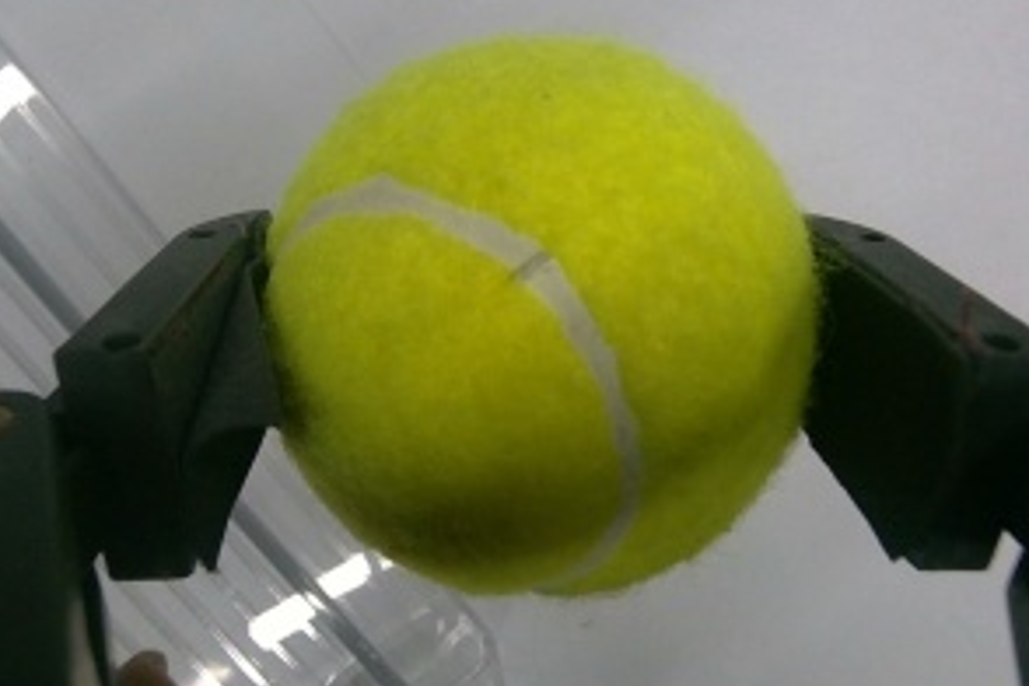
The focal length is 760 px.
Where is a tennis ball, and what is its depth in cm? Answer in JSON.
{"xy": [544, 313], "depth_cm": 6.0}
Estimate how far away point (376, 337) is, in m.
0.065
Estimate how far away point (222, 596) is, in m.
0.208
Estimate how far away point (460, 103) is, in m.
0.068
